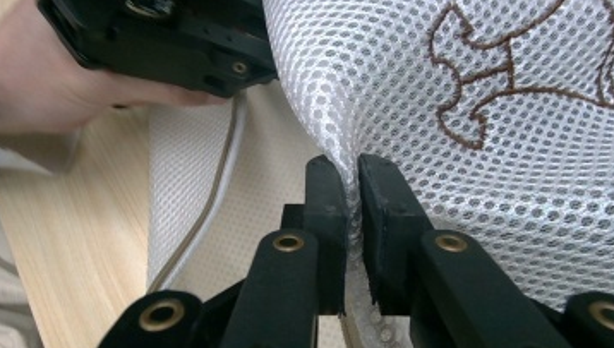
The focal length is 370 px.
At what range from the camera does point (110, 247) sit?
0.234m

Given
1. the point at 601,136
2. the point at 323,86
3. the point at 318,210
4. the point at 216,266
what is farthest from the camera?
the point at 216,266

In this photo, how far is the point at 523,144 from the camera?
17.2 cm

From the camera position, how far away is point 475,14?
0.170m

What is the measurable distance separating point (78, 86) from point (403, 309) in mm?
160

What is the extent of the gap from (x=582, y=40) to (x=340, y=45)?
13.3cm

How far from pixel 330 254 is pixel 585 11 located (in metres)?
0.193

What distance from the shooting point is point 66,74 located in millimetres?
158

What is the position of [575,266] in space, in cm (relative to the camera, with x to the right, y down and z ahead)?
(10.4, 3.6, 14.2)

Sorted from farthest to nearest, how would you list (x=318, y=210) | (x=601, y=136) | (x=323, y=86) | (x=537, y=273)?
(x=601, y=136) > (x=537, y=273) > (x=323, y=86) > (x=318, y=210)

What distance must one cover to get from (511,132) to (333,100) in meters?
0.109

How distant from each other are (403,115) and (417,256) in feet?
0.343

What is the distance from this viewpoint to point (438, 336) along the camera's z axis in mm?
66

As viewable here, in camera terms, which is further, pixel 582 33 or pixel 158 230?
pixel 158 230

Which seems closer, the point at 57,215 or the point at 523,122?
the point at 523,122

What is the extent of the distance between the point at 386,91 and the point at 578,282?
0.107 m

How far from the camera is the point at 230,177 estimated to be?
0.766 ft

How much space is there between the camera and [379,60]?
151 mm

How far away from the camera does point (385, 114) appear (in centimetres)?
15.7

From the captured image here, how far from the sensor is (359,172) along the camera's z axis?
4.12 inches

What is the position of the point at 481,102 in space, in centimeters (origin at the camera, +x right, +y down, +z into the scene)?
(8.4, -3.5, 17.6)

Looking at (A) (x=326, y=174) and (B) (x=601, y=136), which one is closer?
(A) (x=326, y=174)

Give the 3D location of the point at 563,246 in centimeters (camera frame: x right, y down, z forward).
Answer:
(9.7, 2.7, 13.9)
